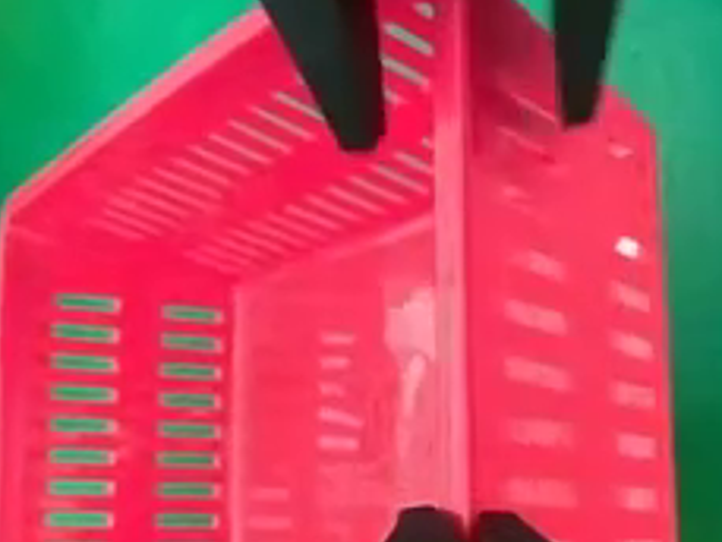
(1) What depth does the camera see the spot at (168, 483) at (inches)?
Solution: approximately 9.1in
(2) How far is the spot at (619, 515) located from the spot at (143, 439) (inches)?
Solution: approximately 5.0in
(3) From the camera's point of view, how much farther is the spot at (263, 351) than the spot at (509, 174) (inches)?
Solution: approximately 4.3in
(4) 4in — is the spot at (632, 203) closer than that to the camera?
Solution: no
